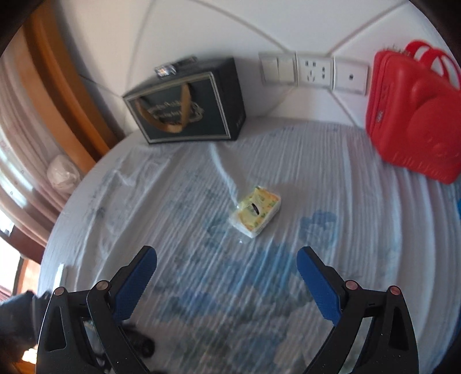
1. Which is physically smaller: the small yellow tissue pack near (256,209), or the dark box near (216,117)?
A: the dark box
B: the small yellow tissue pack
B
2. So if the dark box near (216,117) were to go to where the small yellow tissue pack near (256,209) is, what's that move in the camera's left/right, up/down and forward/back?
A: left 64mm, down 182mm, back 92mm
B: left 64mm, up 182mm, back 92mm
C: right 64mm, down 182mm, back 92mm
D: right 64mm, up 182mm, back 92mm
C
